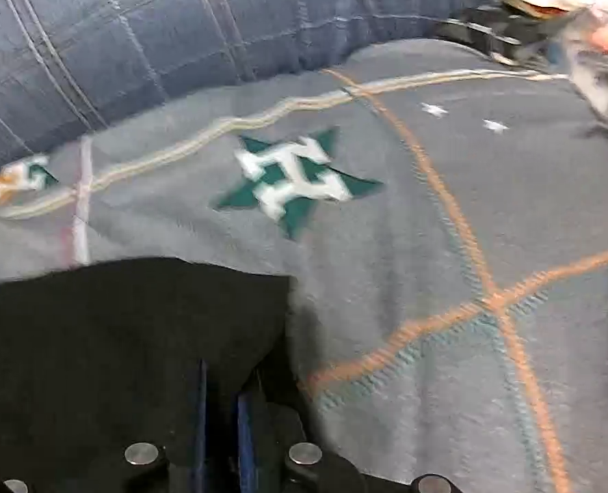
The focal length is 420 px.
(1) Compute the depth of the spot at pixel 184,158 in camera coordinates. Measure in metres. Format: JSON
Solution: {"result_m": 0.290}
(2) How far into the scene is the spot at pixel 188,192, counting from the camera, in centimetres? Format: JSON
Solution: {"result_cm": 26.6}
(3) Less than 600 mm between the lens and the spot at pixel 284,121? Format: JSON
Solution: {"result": true}
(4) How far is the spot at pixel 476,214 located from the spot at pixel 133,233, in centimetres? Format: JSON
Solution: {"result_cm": 21.0}
